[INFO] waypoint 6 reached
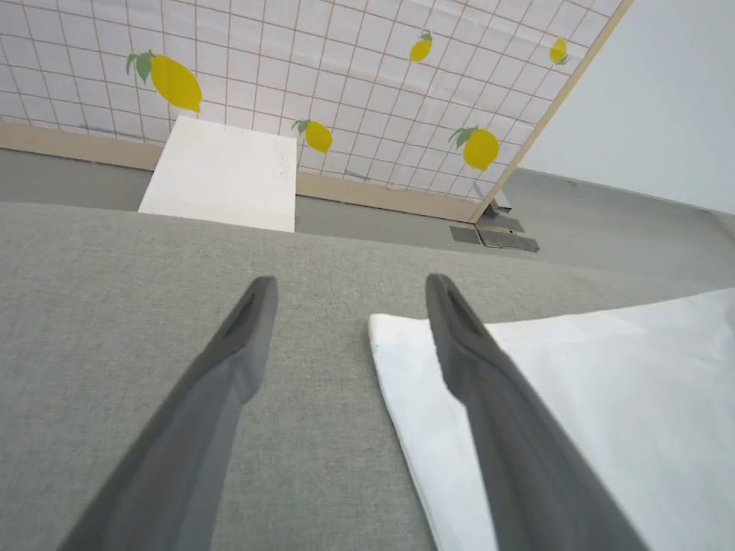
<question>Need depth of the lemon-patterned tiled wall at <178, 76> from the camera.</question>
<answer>~60 cm</answer>
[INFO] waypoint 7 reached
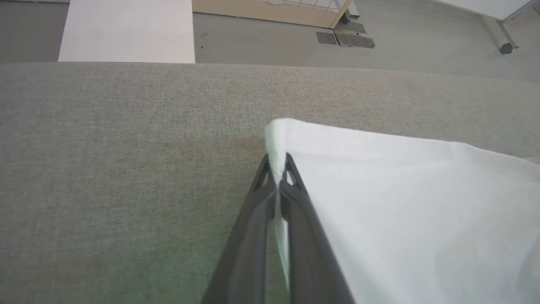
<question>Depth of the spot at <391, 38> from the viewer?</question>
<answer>~81 cm</answer>
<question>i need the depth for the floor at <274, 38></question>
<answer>~66 cm</answer>
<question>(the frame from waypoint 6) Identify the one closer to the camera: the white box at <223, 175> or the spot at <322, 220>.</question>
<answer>the white box at <223, 175></answer>
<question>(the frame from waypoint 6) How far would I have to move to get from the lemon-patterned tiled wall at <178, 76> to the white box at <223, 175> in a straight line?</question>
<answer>~19 cm</answer>
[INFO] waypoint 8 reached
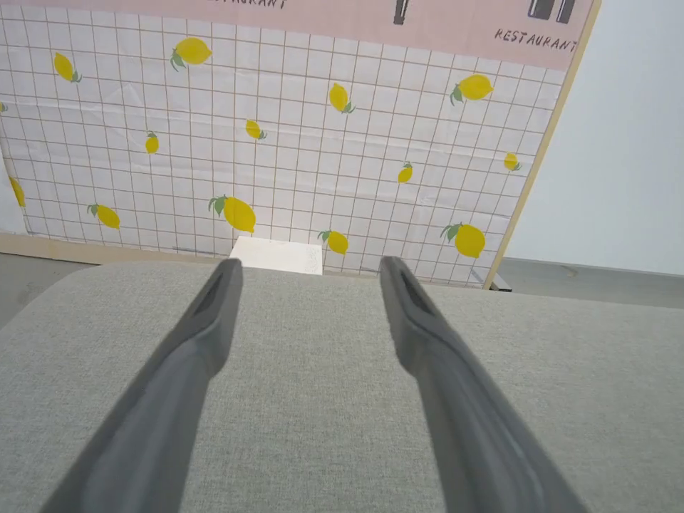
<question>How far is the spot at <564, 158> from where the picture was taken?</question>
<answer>~105 cm</answer>
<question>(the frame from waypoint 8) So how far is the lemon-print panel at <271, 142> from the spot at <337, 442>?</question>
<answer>~70 cm</answer>
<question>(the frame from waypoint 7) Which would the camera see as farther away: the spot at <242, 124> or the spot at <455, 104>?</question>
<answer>the spot at <455, 104></answer>
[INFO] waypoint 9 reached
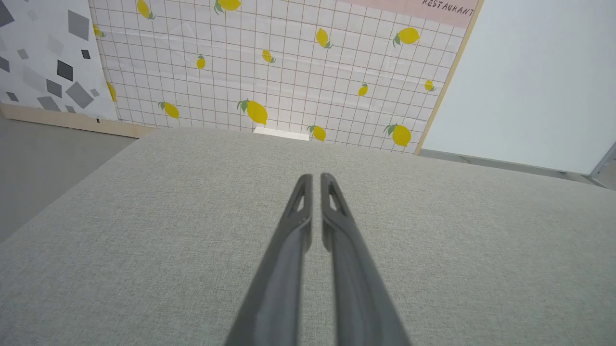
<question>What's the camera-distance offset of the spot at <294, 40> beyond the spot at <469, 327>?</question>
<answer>~62 cm</answer>
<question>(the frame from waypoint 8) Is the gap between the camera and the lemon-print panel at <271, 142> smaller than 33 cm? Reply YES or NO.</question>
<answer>NO</answer>
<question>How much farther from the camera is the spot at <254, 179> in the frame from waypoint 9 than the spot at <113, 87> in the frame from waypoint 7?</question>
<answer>18 cm</answer>
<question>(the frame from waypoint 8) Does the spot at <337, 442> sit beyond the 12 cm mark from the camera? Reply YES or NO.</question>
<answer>YES</answer>
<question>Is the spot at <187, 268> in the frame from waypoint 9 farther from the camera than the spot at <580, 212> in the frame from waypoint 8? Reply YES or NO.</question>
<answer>NO</answer>
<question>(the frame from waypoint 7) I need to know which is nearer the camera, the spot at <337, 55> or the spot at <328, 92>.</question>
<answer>the spot at <328, 92></answer>
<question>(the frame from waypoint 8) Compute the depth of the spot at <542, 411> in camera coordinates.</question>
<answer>~27 cm</answer>
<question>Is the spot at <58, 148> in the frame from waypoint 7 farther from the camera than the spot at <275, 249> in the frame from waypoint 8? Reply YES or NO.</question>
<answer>NO</answer>
